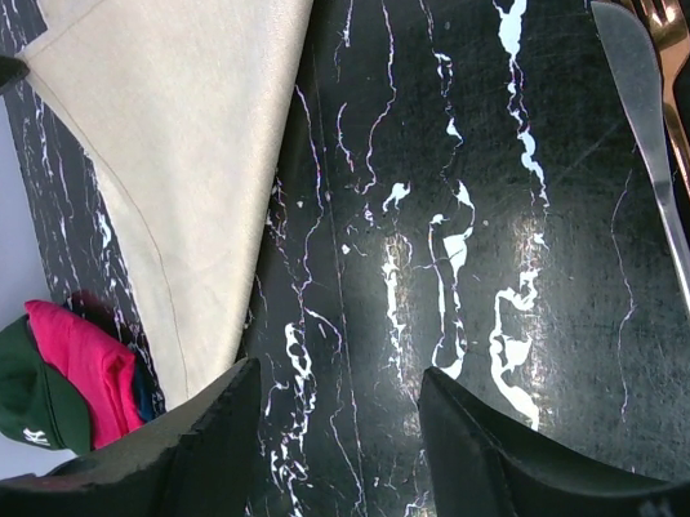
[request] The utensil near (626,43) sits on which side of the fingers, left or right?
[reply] Right.
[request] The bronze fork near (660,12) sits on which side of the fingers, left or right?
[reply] Right.
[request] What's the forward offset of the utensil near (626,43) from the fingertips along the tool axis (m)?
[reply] 0.127 meters.
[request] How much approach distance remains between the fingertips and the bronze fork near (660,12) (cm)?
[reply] 12.6 centimeters.
